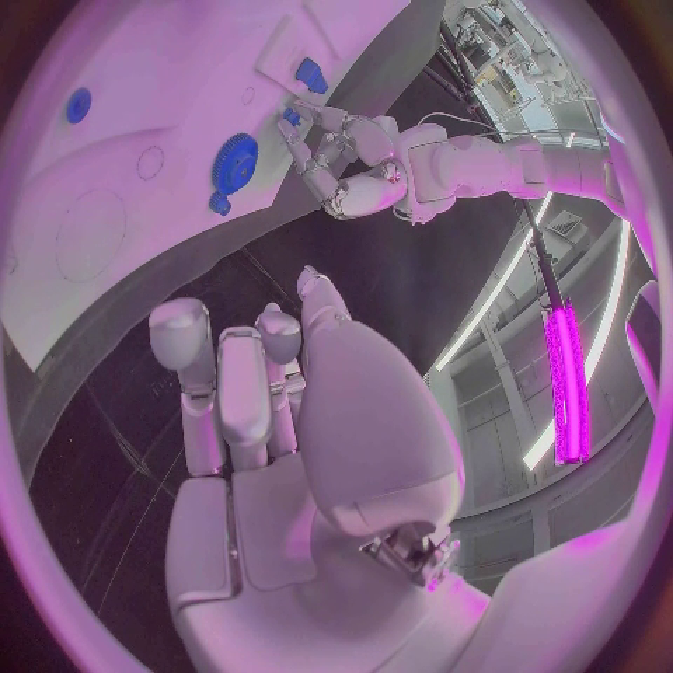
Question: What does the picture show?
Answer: A fisheye view from a robot's wrist shows its pale hand in front, another robot hand reaching toward blue parts on a pale table, and a bright purple light strip behind.

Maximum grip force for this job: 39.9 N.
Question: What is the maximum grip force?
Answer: The maximum grip force is 39.9 N.

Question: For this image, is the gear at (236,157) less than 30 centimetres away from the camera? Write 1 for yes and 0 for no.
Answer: 1

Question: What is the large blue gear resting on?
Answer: The large blue gear is on the pale tabletop.

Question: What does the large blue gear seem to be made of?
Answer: Plastic, by the look of it

